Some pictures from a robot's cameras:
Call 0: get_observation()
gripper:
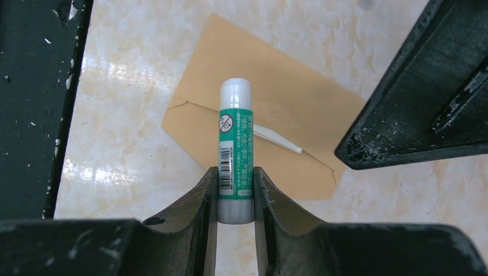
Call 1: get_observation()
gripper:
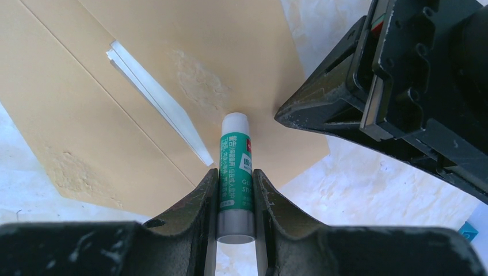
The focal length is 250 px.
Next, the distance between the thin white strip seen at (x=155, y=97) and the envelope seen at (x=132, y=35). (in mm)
around 34 mm
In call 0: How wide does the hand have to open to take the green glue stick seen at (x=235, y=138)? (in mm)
around 18 mm
